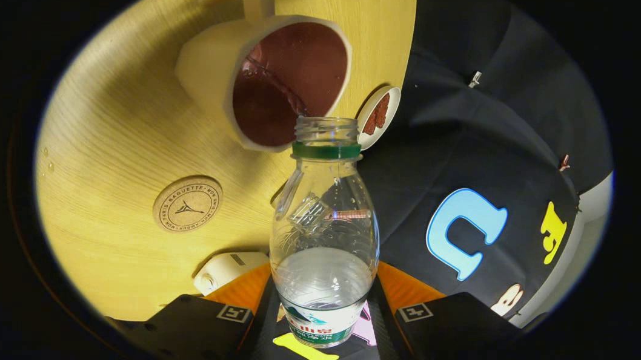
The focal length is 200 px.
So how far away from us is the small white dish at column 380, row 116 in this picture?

48 cm

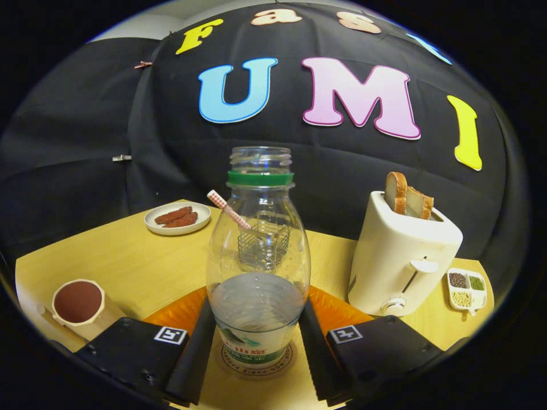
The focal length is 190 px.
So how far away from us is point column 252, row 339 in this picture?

9 cm

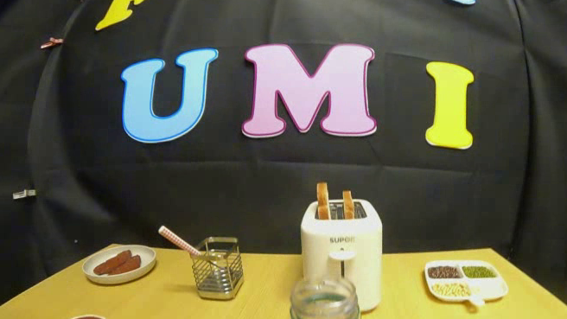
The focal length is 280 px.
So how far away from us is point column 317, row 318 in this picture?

11 cm

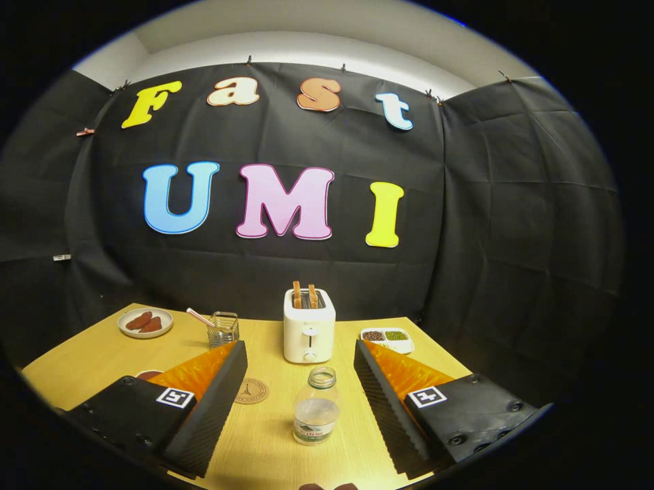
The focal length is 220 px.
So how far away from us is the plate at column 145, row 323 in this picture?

48 cm

